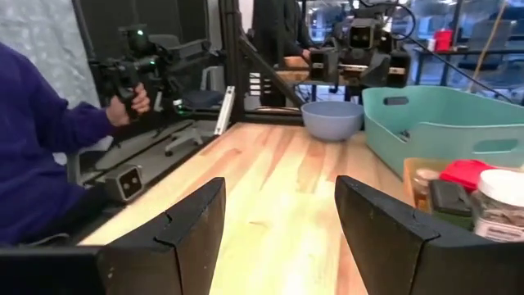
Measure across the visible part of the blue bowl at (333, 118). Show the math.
True size ≈ 12.6 cm
Edges: (304, 121), (362, 121)
Apparent size = 362 - 304 = 58 px
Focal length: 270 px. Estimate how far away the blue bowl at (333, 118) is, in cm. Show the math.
Depth = focal length * true size / apparent size = 270 * 12.6 / 58 = 58.7 cm
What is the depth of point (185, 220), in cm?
7.0
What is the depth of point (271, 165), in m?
0.529
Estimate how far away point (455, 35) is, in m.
3.634
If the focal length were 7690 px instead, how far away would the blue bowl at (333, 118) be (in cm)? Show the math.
Depth = focal length * true size / apparent size = 7690 * 12.6 / 58 = 1670.6 cm
